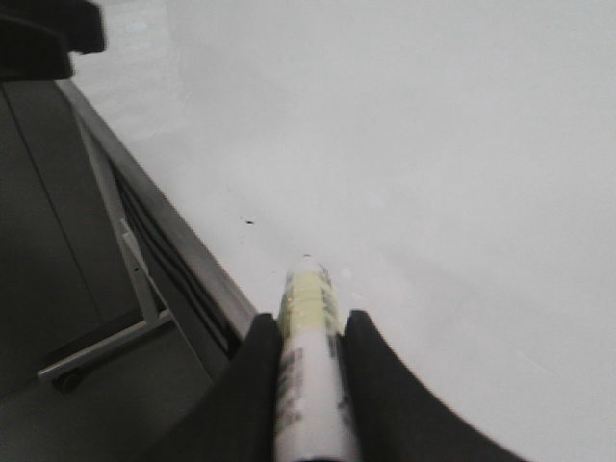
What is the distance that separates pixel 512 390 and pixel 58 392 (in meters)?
1.277

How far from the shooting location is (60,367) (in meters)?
1.179

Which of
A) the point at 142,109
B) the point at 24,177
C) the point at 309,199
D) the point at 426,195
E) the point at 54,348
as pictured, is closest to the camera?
the point at 426,195

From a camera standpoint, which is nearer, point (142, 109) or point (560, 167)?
point (560, 167)

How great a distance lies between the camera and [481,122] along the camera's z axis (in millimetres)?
260

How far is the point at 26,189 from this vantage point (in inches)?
35.22

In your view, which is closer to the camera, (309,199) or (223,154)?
(309,199)

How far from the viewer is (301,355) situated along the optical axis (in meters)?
0.090

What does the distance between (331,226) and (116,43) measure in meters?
0.436

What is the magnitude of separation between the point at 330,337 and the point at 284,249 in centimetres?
22.1

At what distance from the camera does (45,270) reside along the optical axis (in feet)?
3.350

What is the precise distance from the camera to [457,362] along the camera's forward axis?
0.234 meters

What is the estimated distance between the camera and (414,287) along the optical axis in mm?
258

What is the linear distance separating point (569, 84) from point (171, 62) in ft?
1.271

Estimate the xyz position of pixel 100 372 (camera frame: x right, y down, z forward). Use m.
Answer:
(-0.555, 0.397, 1.249)

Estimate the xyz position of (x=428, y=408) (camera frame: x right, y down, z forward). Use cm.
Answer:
(1.8, 2.9, 7.3)

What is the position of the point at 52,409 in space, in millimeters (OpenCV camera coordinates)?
(-636, 462, 1164)

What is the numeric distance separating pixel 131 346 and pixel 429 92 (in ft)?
4.046

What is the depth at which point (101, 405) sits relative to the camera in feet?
3.851

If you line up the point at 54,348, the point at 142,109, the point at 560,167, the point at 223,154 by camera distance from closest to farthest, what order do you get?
1. the point at 560,167
2. the point at 223,154
3. the point at 142,109
4. the point at 54,348

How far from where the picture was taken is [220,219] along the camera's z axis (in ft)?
1.183

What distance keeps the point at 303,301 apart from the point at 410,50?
0.243 meters
